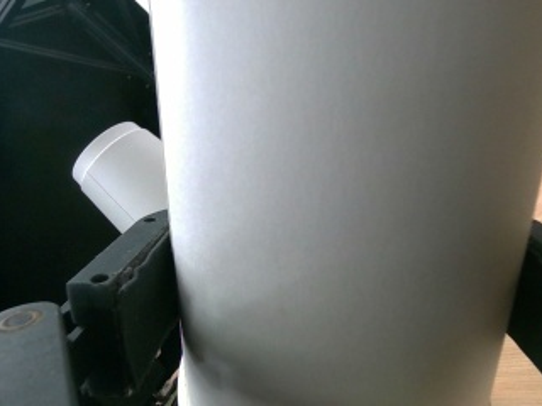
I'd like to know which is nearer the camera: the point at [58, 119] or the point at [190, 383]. the point at [190, 383]
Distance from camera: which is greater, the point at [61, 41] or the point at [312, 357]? the point at [61, 41]
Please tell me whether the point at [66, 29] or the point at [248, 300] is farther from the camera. the point at [66, 29]
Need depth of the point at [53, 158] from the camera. 165 cm
